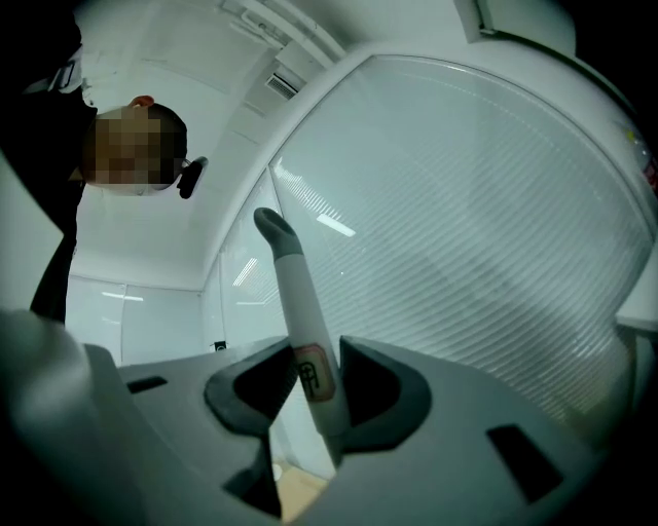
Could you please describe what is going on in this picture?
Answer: A gripper with dark pads is holding a slim, light-colored object in an indoor room with pale walls. Behind it is a large glass panel with fine horizontal stripes, like blinds. At the upper left, a person in dark clothing with a blurred-out face appears sideways in the view.
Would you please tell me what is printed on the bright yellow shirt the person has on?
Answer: The person's clothing is actually dark or black, not bright yellow.
Tell me the distance between the camera and the blinds @ column 464, row 205. (in m) Answer in a sentence.
Answer: From the viewpoint of this photo, the blinds @ column 464, row 205 are 0.296 meters away.
What's the distance from my viewpoint to pixel column 452, row 307 (m)? Answer in a sentence.
Answer: The distance between the lens and pixel column 452, row 307 is 0.293 meters.
Depth to pixel column 254, row 178, please. (in m) Answer in a sentence.
Answer: Pixel column 254, row 178 has a depth from the camera of 1.182 meters.
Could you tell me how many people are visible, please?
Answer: Just one person.
What's the range from the camera to pixel column 212, row 331 (m)? Answer in a sentence.
Answer: The distance between the camera and pixel column 212, row 331 comes out to 1.470 meters.
